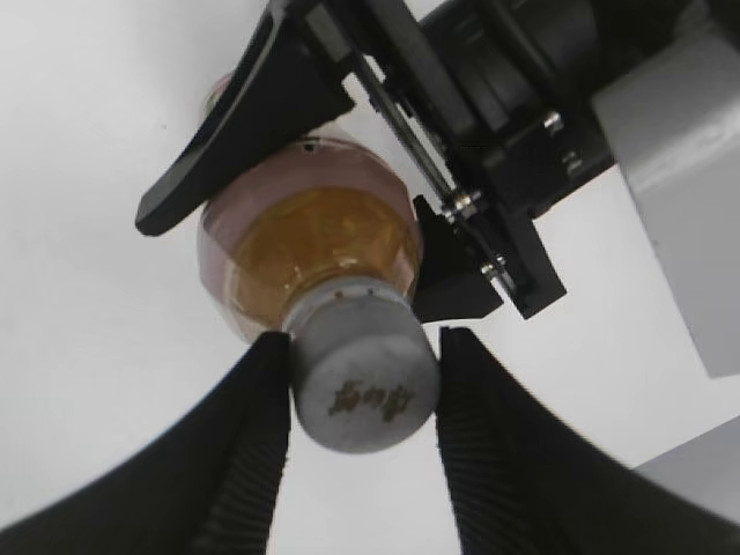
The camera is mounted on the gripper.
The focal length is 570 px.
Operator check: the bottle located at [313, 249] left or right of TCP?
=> From what I can see, left.
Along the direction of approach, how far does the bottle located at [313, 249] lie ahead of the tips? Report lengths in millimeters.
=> Looks like 21 millimeters.
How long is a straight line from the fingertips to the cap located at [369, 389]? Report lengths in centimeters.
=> 1.5 centimeters in a straight line.
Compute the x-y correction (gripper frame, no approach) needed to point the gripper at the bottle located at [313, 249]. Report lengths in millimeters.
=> Move the gripper 12 millimeters left and 20 millimeters up.
